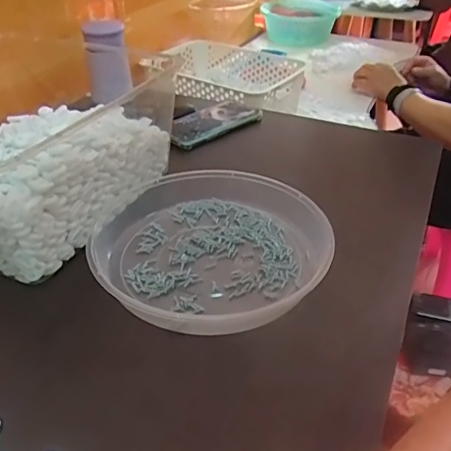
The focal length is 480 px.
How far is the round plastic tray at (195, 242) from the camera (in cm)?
48.5
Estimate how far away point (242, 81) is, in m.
0.963
